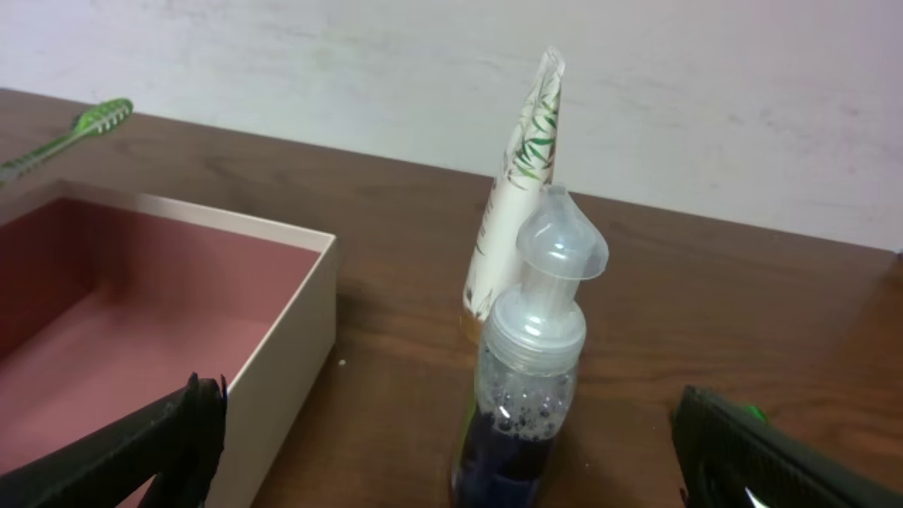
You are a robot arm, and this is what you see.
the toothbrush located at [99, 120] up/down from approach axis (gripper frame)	3.4 cm up.
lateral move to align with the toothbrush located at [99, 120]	18.9 cm left.
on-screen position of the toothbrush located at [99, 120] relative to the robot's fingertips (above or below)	Above.
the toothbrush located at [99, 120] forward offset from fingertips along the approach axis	17.9 cm.
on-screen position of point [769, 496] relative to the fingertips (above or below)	Below.
